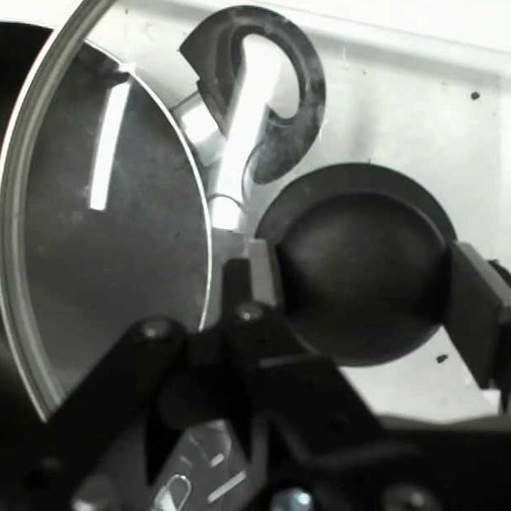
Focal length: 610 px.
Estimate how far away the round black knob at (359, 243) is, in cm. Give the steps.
True size ≈ 5.7 cm
Edge pixels: (332, 165), (399, 358)
Apparent size = √((399 - 332)² + (358 - 165)²) = 204 px
Distance = focal length · true size / apparent size = 610 · 5.7 / 204 = 17.0 cm
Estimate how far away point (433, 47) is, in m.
0.360
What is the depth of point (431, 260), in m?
0.160
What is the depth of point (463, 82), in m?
0.361
